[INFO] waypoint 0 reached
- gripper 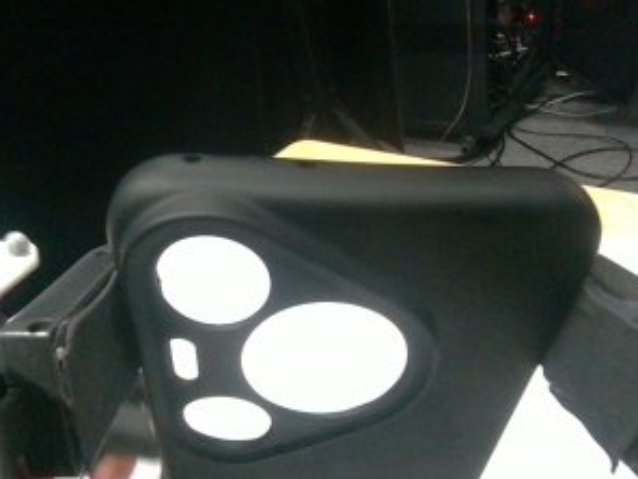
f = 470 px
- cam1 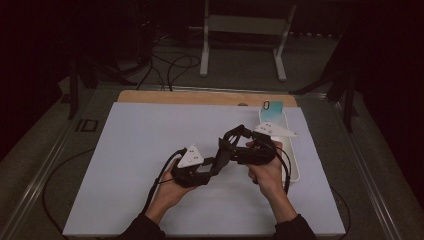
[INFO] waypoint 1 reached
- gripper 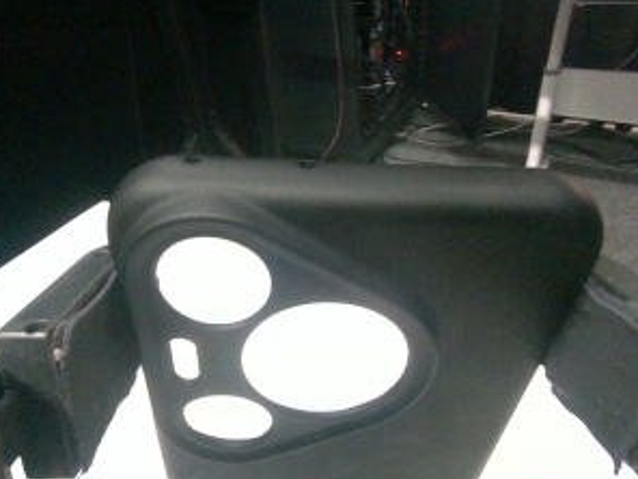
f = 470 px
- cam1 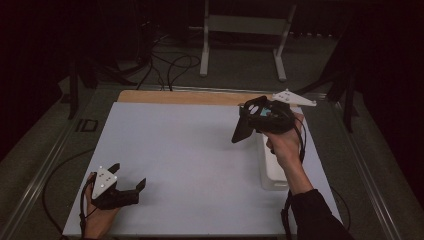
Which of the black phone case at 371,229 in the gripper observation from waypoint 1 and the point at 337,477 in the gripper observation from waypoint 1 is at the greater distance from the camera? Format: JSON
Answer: {"result": "point at 337,477 in the gripper observation from waypoint 1"}
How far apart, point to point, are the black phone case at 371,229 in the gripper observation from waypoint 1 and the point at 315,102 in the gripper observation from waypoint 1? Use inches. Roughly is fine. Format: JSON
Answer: {"result_in": 61}
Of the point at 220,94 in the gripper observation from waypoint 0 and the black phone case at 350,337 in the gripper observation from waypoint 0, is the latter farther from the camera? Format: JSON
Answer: {"result": false}
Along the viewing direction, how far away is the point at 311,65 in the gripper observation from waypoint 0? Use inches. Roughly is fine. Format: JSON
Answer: {"result_in": 59}
